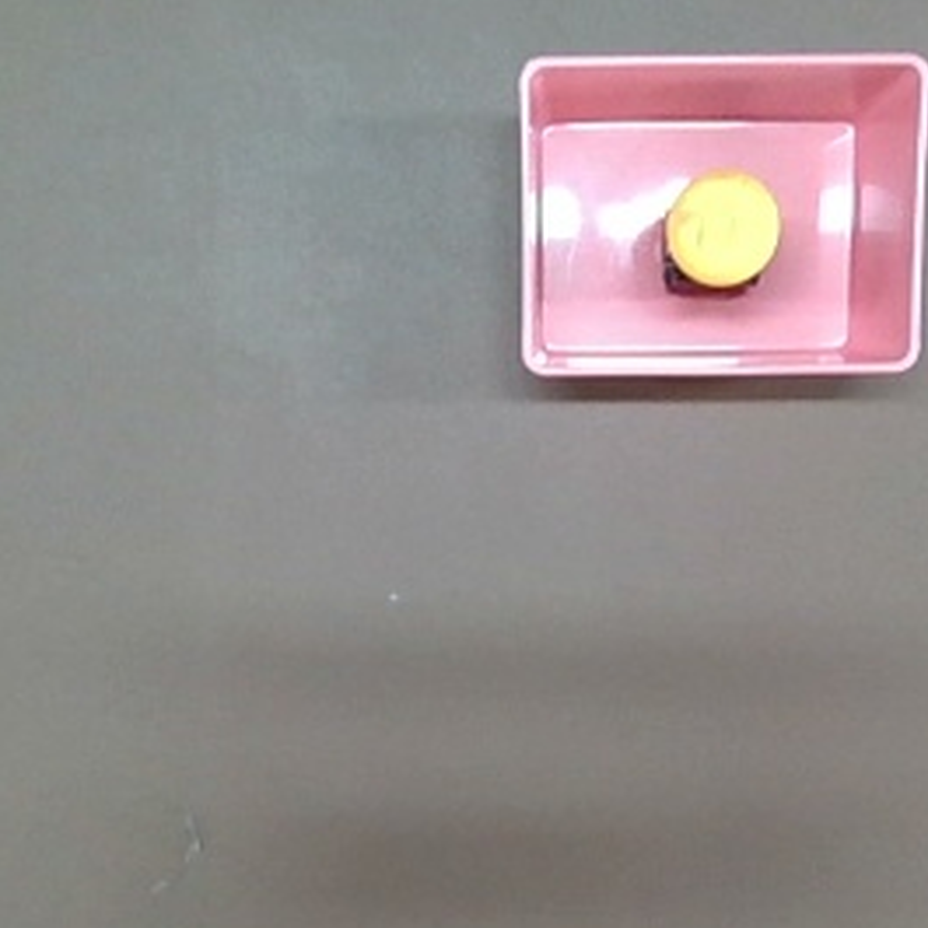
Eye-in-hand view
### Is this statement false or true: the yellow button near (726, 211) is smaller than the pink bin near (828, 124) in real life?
true

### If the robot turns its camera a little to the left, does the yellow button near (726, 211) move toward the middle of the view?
no

